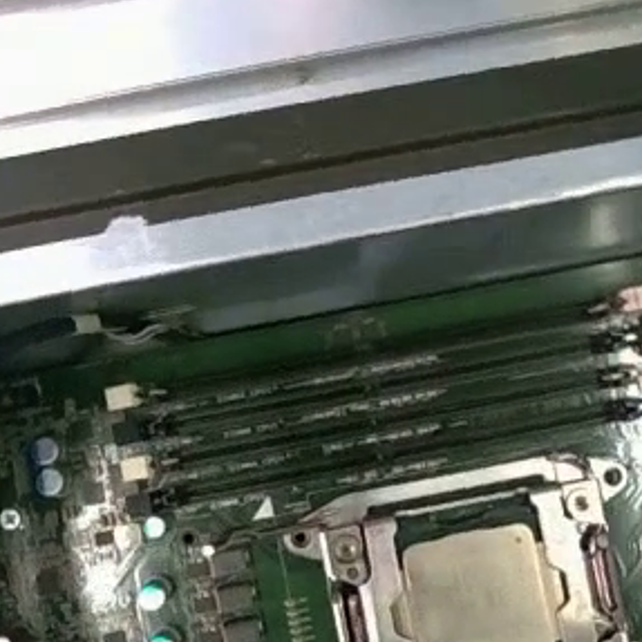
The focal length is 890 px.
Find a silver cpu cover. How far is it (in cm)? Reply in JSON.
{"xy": [497, 616], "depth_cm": 25.2}
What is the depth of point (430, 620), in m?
0.252
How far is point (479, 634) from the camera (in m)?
0.252
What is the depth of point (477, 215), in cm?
11.6
